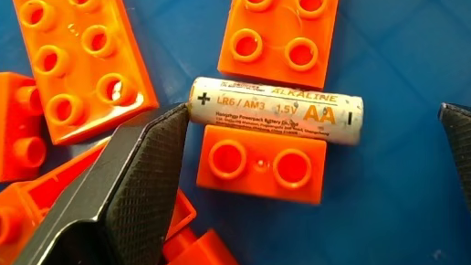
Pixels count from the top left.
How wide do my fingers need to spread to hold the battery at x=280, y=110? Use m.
About 0.013 m across.
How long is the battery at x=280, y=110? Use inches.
It comes to about 1.9 in.
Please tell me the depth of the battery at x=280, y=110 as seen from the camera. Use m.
Depth: 0.099 m.
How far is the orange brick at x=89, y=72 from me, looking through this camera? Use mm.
It's roughly 107 mm from the lens.
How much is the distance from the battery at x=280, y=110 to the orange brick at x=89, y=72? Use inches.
It comes to 2.3 in.
